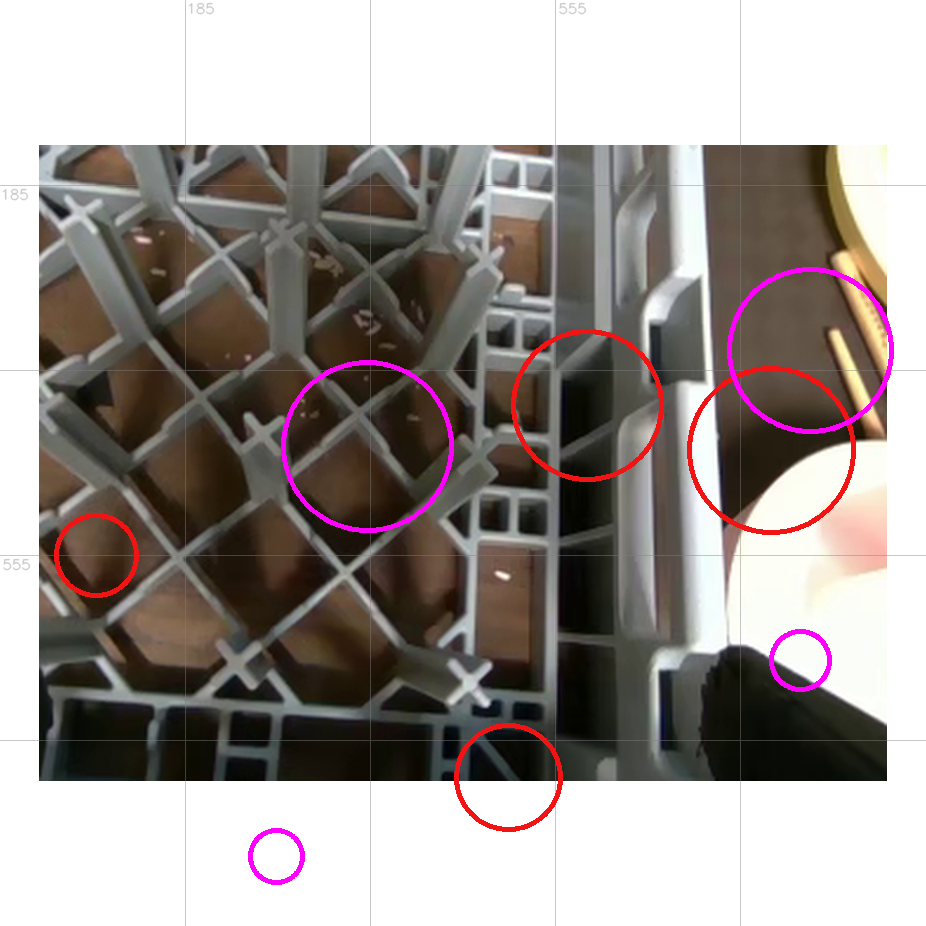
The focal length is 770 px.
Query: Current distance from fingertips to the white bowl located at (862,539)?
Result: Right now, the white bowl located at (862,539) is 212 millimeters from the gripper tips.
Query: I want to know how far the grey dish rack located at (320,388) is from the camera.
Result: The grey dish rack located at (320,388) appears at a camera distance of 276 millimeters.
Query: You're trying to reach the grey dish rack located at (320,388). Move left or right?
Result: The grey dish rack located at (320,388) is positioned to the gripper's left.
